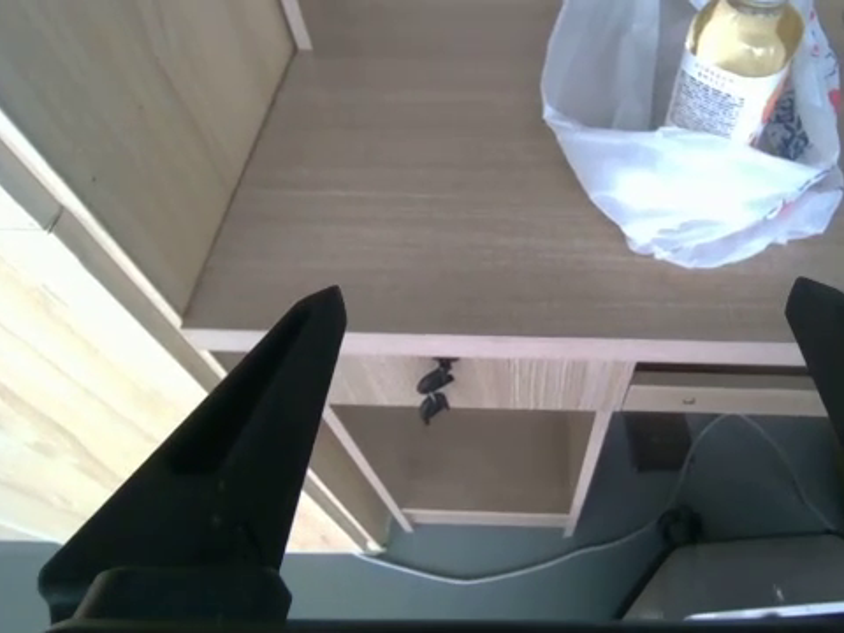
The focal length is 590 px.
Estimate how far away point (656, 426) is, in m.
1.126
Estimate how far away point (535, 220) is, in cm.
45.6
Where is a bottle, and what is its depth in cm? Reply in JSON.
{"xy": [746, 32], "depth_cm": 33.9}
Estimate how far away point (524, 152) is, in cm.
50.0
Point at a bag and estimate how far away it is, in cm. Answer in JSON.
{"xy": [704, 196], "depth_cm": 38.9}
